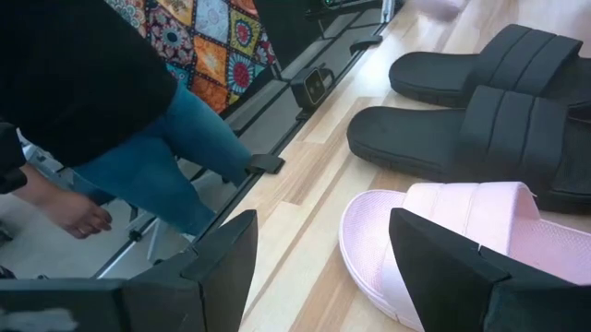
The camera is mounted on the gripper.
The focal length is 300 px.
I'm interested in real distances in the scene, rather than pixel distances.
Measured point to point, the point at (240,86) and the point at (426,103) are 88 in apart.
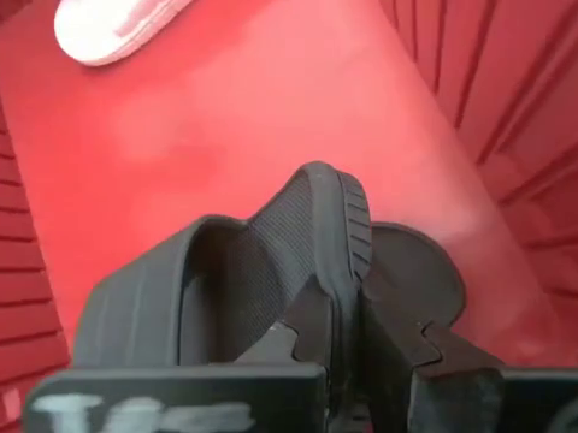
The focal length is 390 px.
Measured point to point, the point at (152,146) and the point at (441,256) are 11 in apart.
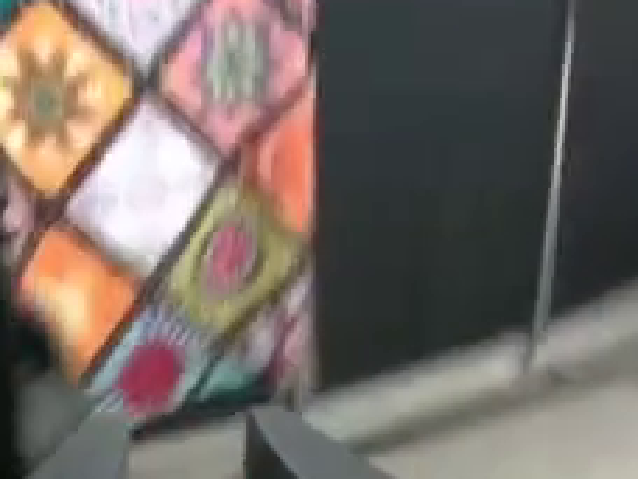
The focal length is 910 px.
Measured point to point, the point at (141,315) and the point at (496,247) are 40 in apart.
